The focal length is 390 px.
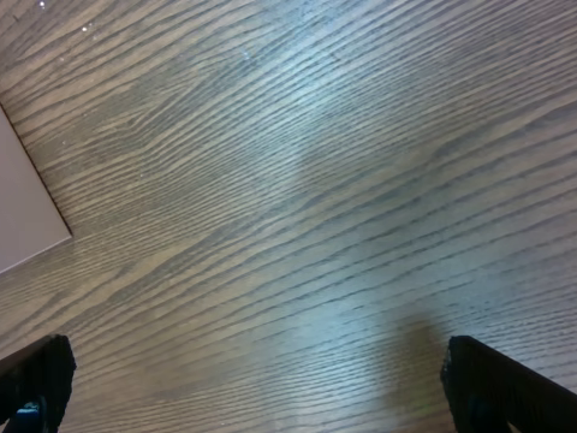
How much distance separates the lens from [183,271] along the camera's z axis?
278mm

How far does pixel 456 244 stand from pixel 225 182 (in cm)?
14.6

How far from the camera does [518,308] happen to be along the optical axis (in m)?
0.244

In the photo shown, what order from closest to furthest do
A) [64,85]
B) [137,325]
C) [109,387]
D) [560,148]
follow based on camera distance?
1. [560,148]
2. [64,85]
3. [137,325]
4. [109,387]

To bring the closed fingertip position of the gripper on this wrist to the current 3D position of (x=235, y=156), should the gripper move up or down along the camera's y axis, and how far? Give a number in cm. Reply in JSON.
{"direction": "up", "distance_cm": 7.2}

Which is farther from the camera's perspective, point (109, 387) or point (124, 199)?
point (109, 387)

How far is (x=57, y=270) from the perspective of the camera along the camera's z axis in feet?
0.981

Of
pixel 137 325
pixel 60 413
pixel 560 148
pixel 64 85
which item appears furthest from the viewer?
pixel 137 325

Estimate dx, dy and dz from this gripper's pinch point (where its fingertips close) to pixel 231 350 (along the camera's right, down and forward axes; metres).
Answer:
(-0.034, 0.067, 0.197)

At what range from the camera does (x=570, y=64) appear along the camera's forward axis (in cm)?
20.4

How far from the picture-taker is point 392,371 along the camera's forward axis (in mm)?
272

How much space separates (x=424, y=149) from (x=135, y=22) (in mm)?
190

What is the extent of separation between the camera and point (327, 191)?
0.798ft

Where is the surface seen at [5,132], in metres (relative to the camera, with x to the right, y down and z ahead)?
(-0.202, -0.060, 0.258)

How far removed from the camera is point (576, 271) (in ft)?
0.763

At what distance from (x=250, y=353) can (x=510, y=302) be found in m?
0.173

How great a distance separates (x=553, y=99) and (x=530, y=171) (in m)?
0.037

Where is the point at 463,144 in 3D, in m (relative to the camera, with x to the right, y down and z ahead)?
(0.095, -0.039, 0.223)

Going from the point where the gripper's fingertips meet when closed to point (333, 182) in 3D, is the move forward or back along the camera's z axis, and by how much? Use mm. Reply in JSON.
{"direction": "forward", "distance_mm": 146}

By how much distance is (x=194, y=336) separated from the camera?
0.294 meters

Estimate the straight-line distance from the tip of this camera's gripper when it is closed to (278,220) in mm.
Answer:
163

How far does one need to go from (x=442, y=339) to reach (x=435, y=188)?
0.327ft

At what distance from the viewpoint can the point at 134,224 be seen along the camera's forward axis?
274 millimetres

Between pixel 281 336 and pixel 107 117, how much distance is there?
0.637 ft

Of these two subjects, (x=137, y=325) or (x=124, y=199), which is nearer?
(x=124, y=199)

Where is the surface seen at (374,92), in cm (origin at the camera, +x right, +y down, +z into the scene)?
(4.7, -6.9, 22.2)

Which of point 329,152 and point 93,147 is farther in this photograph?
point 93,147
